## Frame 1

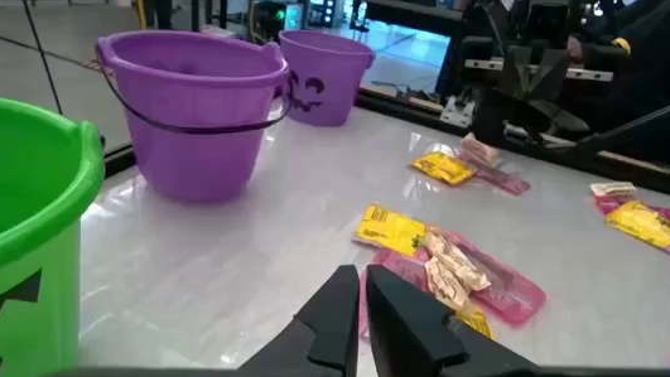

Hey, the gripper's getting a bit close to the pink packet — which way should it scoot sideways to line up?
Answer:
Right
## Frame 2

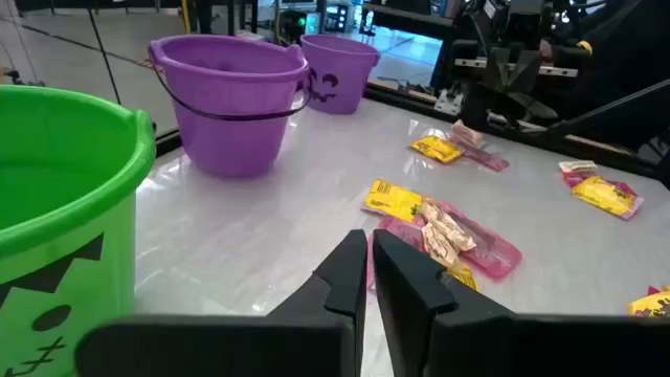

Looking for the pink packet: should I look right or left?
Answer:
Right
